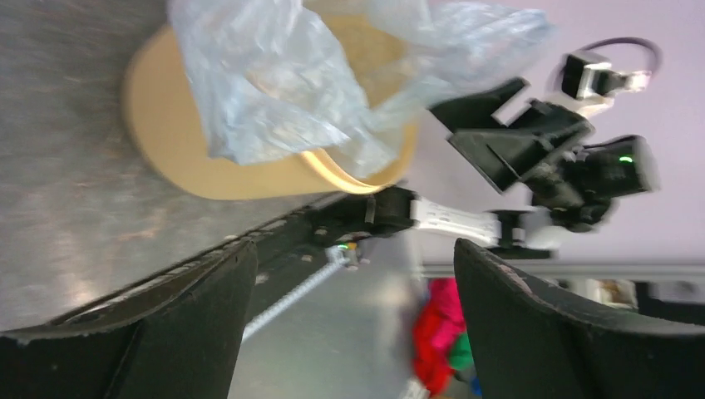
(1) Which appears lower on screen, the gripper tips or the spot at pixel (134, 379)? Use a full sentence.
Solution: The spot at pixel (134, 379) is lower in the image.
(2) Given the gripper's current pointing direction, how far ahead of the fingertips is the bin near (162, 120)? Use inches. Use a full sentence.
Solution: The forward distance from the fingertips along the approach axis to the bin near (162, 120) is 8.0 in.
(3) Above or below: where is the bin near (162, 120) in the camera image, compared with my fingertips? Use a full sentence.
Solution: The bin near (162, 120) appears above the fingertips in the camera image.
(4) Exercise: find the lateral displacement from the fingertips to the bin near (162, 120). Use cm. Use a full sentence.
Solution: The arm's lateral step to align the jaws with the bin near (162, 120) is 18.7 cm to the left.
